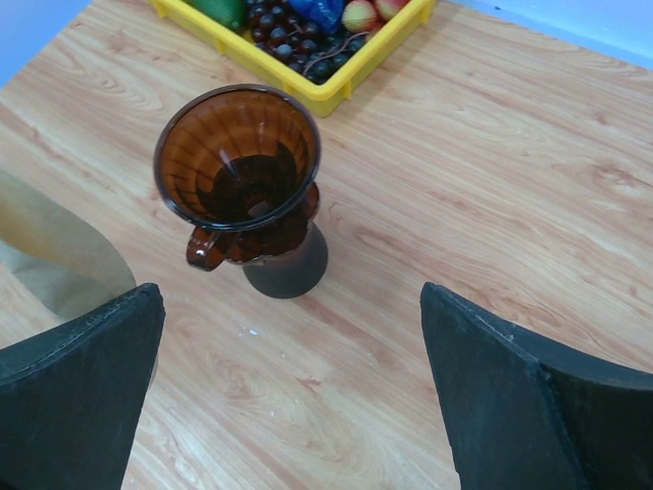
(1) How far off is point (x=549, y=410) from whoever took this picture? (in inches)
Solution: 3.0 inches
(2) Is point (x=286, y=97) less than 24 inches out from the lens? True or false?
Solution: True
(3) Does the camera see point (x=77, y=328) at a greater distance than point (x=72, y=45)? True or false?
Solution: False
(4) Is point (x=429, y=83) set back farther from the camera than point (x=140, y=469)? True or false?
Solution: True
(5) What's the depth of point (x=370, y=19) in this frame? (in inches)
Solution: 19.7 inches
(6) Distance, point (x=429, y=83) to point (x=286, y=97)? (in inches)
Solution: 12.3 inches
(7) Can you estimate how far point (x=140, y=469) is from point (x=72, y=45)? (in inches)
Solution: 22.8 inches
